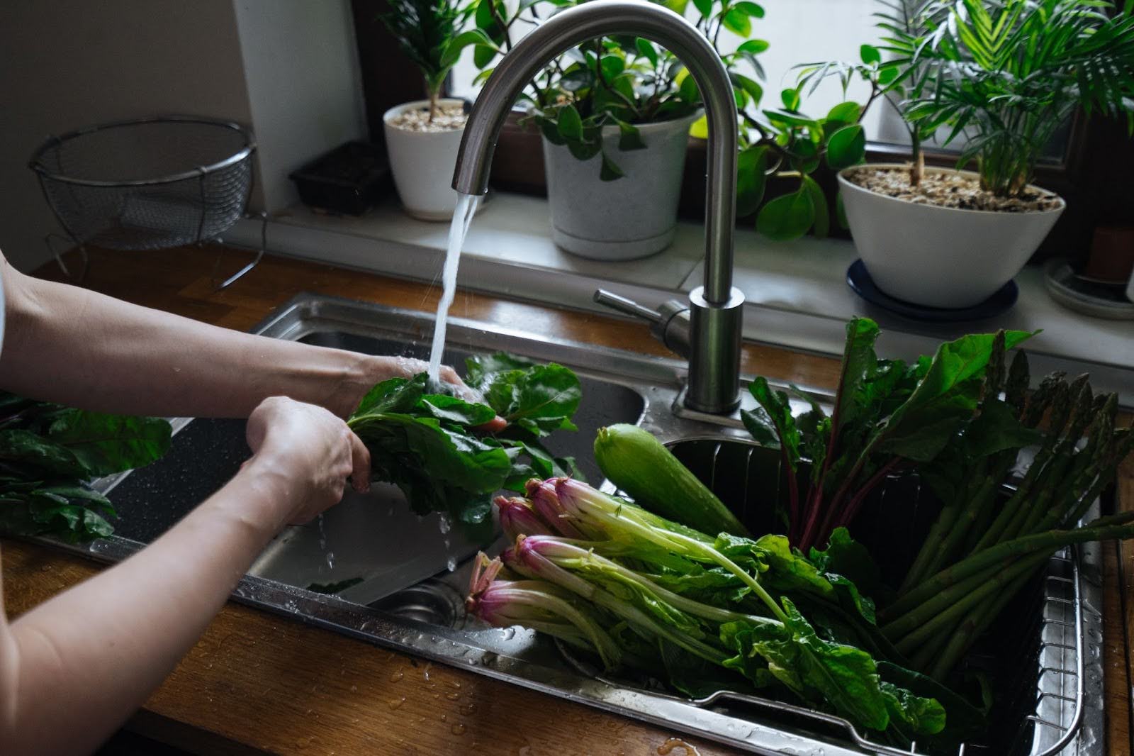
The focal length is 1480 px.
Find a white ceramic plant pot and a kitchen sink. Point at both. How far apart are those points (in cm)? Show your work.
White ceramic plant pot: pixel (939, 245), depth ≈ 116.4 cm
Kitchen sink: pixel (357, 523), depth ≈ 122.4 cm
Offset in the image plane ≈ 51.6 cm
Depth offset = 122.4 − 116.4 = 6.0 cm
Straight-line distance = √(offset in the image plane² + depth offset²) = √(51.6² + 6.0²) = 51.9 cm
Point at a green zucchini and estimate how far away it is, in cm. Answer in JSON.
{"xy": [660, 480], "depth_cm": 104.1}
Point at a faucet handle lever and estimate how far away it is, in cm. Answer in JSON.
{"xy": [658, 319], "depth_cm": 116.2}
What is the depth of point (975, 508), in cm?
100.5
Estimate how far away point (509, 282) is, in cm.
134.9
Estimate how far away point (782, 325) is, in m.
1.262
